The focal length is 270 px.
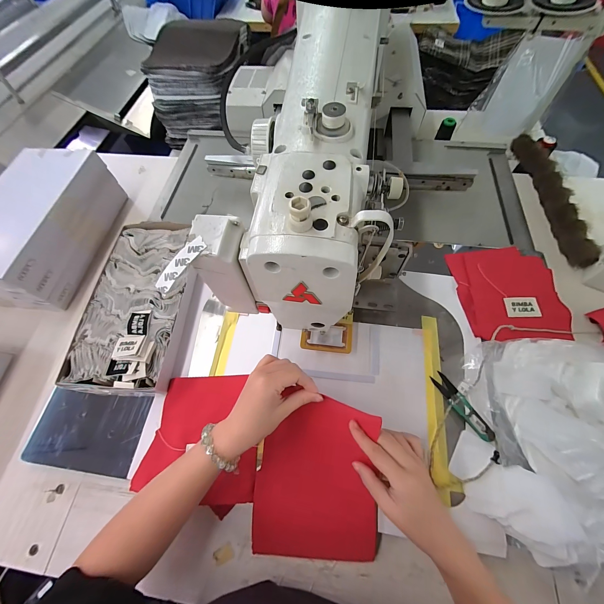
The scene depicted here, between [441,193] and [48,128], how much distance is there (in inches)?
55.17

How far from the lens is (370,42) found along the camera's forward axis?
0.378 m

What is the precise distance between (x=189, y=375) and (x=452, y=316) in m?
0.449

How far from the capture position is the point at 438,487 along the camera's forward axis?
34.9 cm

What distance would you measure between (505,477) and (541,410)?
0.336 ft

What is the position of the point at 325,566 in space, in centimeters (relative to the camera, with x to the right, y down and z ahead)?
(2.9, 33.4, 33.6)

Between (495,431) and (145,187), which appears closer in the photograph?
(495,431)

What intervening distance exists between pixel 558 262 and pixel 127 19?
6.636 ft

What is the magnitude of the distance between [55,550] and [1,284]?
0.404 metres

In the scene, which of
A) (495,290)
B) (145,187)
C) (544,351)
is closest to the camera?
(544,351)

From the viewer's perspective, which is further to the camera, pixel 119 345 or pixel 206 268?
pixel 119 345

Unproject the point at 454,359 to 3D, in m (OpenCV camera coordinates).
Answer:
(0.241, 0.091, 0.422)

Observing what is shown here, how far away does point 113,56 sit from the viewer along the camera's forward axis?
1210 millimetres

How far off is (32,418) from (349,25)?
76.9 centimetres

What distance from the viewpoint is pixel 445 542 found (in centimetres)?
28.4

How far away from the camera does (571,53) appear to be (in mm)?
615

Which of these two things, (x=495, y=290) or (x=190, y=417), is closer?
(x=190, y=417)

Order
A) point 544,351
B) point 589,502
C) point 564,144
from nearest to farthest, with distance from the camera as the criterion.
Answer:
1. point 589,502
2. point 544,351
3. point 564,144

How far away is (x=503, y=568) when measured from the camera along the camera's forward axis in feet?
1.071

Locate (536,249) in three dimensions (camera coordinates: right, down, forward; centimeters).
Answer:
(45.4, -10.2, 51.5)

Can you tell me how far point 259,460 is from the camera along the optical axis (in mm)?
373

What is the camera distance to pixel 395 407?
1.305ft

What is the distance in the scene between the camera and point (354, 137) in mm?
275
